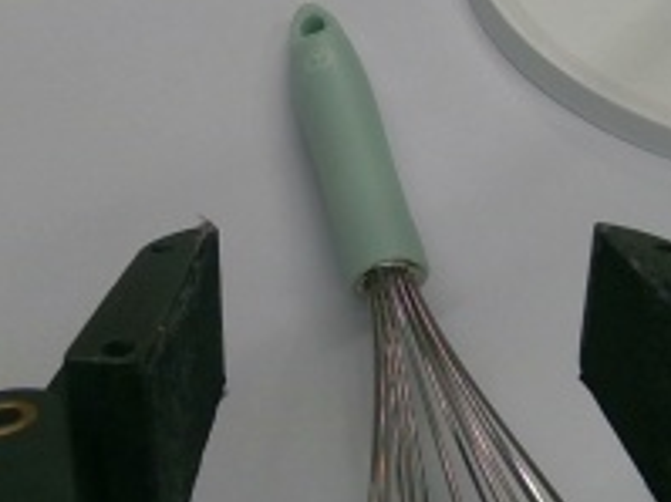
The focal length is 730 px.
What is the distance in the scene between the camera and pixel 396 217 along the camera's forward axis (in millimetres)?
193

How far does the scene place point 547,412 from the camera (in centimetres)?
19.5

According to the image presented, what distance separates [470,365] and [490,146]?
0.082 metres

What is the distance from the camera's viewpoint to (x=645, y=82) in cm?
25.6

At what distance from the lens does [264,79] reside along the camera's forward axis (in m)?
0.257

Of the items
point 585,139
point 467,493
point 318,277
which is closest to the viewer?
point 467,493

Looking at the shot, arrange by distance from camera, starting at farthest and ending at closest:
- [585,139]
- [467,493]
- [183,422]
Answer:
[585,139] → [467,493] → [183,422]

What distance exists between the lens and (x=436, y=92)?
0.851ft

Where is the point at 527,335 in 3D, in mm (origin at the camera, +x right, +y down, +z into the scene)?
(54, 24, 207)

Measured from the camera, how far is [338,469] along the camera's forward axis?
183 mm

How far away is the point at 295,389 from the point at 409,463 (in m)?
0.037

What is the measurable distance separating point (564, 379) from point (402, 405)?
0.052m

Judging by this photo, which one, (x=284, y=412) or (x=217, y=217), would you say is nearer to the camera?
(x=284, y=412)

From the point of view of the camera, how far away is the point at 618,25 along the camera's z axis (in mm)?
273

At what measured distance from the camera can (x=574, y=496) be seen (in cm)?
18.3

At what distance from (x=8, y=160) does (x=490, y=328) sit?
0.519 ft

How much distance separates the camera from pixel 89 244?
215 millimetres

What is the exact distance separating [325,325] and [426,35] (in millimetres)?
130

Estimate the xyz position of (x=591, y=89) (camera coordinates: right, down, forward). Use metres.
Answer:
(0.087, -0.055, 0.249)

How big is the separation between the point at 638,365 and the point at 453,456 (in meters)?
0.098

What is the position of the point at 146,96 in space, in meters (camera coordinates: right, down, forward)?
(-0.065, -0.053, 0.250)

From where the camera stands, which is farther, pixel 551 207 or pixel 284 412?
pixel 551 207

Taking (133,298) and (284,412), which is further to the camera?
(284,412)
